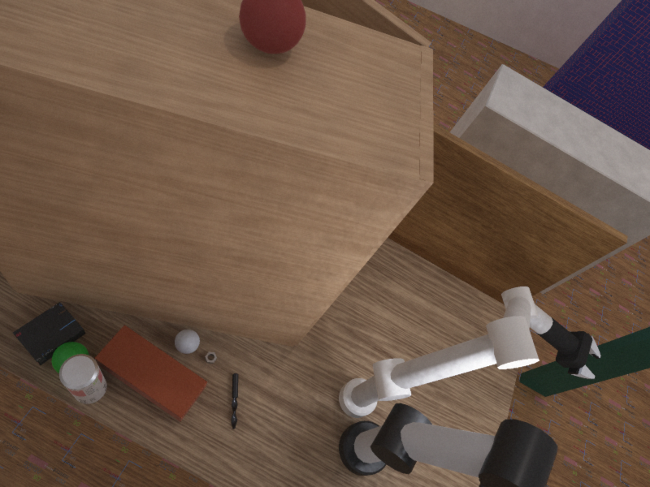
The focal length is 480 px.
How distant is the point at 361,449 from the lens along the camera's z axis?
848mm

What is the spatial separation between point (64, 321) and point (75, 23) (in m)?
0.577

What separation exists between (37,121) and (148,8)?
0.154m

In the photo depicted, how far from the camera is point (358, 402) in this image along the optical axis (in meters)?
0.899

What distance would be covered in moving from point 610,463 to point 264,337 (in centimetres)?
169.5

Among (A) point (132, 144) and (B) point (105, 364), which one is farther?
(B) point (105, 364)

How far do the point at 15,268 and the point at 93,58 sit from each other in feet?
1.636

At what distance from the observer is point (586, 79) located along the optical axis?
7.462ft

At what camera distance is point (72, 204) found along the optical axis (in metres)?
0.581

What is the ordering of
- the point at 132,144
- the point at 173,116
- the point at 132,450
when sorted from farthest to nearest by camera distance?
1. the point at 132,450
2. the point at 132,144
3. the point at 173,116

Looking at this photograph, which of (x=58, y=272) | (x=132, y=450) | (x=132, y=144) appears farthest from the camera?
(x=132, y=450)

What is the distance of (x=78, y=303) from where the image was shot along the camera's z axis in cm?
89.0

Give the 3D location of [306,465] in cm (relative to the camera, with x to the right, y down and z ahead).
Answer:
(-3.3, 40.6, 87.6)

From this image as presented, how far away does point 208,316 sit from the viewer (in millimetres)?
873

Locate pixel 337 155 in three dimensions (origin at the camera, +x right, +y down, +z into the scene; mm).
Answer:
(12, -84, 458)

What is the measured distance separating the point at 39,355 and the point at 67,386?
0.145 meters

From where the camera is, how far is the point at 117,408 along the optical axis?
0.832 metres

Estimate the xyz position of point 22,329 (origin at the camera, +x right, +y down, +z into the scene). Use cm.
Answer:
(-51.8, 14.8, 82.2)

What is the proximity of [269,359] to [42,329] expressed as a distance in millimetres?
404

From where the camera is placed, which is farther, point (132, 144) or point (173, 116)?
point (132, 144)

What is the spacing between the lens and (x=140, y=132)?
454 mm

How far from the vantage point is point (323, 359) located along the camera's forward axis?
0.977 meters
